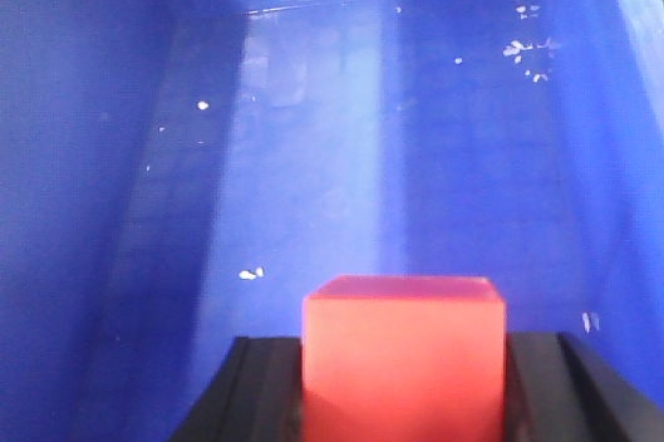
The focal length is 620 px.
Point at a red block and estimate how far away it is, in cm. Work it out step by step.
Location: (406, 352)
Edge pixels: (303, 387), (502, 389)
Apparent span = sqrt((502 - 303)^2 + (389 - 387)^2) = 199 px
Physical span: about 3.3 cm
Distance from the camera = focal length * physical span / apparent span = 620 * 3.3 / 199 = 10.3 cm
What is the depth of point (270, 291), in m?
0.400
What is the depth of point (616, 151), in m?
0.293
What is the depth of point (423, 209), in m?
0.422
